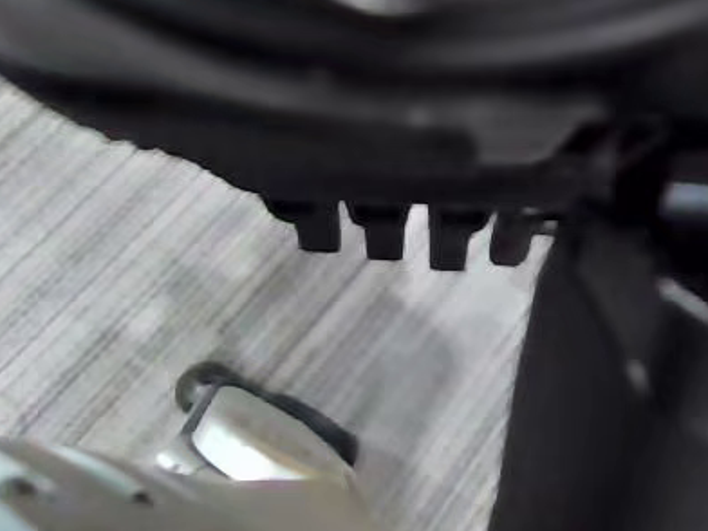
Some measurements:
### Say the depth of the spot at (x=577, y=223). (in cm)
6.2 centimetres from the camera.

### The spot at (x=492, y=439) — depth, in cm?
The depth is 59.1 centimetres.

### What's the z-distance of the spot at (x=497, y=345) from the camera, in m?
It's about 0.606 metres away.

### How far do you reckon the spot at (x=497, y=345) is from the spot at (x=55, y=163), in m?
Just about 0.510 metres.

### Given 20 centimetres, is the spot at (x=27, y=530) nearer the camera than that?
yes

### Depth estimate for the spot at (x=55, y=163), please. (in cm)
It's about 60.4 centimetres away.

